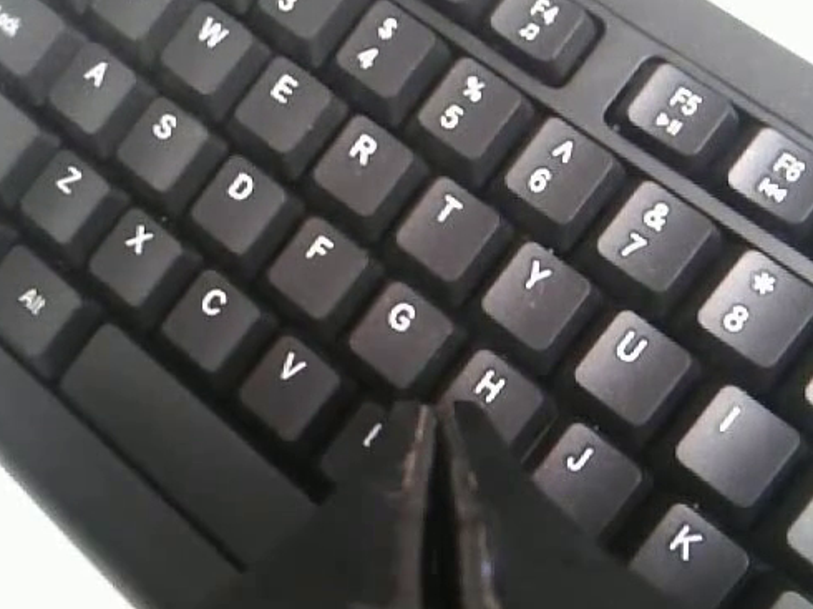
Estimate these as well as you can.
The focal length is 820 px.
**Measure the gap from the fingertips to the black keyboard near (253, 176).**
Approximately 67 millimeters.

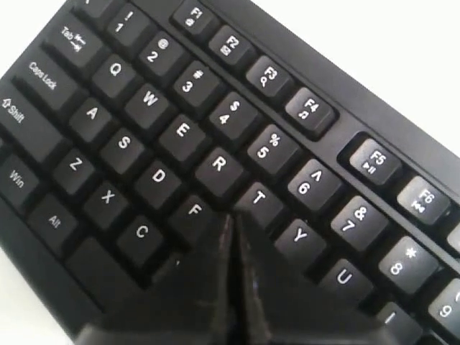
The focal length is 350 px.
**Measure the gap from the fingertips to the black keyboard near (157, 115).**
Approximately 60 millimeters.

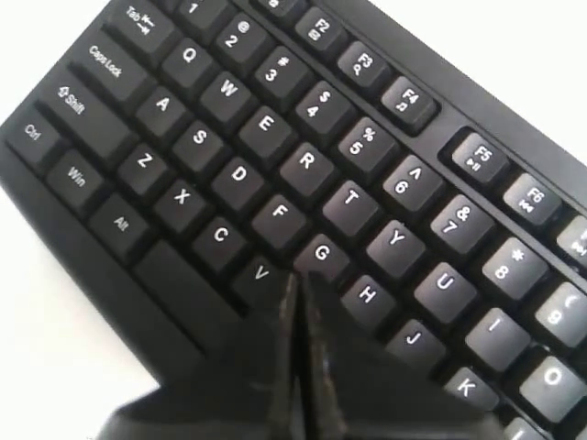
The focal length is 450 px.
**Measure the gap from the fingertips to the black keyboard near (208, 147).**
Approximately 70 millimeters.

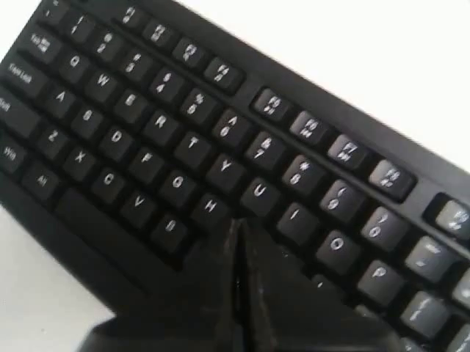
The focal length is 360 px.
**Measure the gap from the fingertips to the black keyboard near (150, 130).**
Approximately 82 millimeters.

